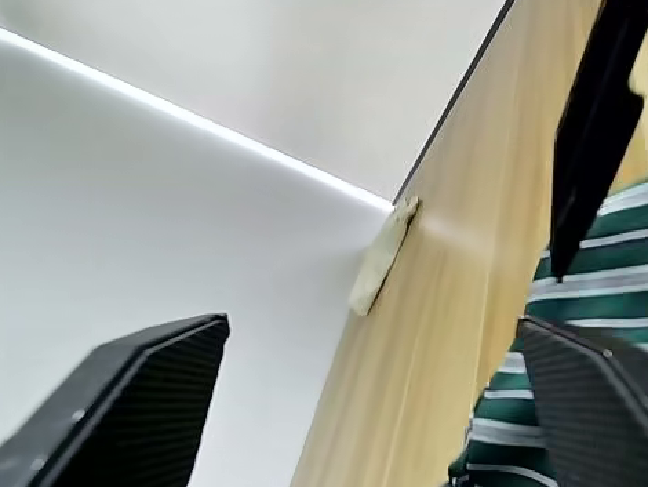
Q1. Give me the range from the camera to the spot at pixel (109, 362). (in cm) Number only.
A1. 6.8

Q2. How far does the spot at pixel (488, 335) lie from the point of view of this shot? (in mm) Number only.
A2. 263

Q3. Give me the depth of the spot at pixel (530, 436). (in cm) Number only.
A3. 16.8

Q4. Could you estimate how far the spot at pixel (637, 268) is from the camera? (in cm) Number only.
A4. 16.2

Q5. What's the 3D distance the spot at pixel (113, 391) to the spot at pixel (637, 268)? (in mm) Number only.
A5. 189

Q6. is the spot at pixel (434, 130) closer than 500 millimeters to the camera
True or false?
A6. False.

